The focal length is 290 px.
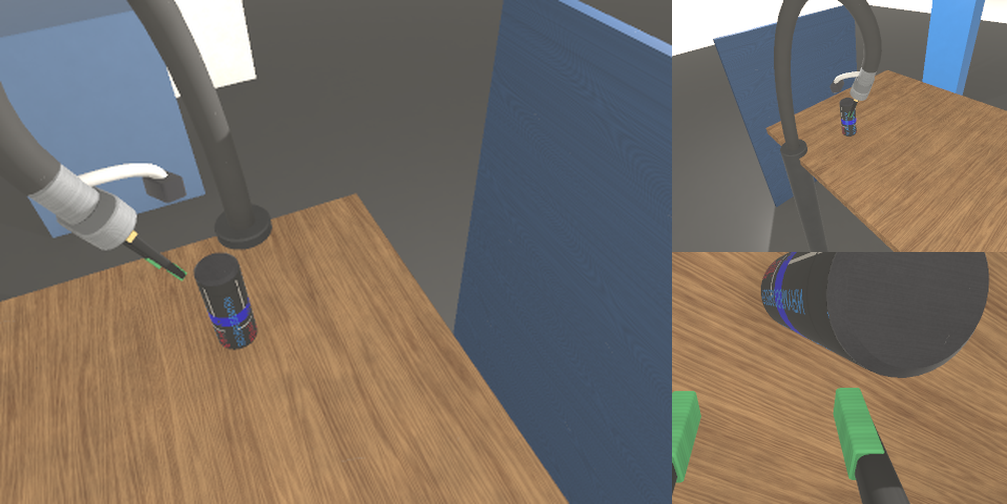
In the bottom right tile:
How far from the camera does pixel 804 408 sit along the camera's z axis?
0.768 feet

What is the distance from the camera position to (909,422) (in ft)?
0.92

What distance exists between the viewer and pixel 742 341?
199 millimetres

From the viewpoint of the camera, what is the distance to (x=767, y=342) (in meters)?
0.21

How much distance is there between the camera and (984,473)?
0.33 meters

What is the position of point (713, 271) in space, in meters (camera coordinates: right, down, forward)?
(-0.086, -0.073, 0.176)

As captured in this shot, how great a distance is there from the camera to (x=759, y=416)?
220 mm

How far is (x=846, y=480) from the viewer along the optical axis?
0.27m

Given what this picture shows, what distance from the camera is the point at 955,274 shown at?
0.298ft

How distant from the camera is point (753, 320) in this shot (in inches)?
7.78

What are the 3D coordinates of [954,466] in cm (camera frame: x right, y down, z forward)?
(9.8, 7.8, 31.3)
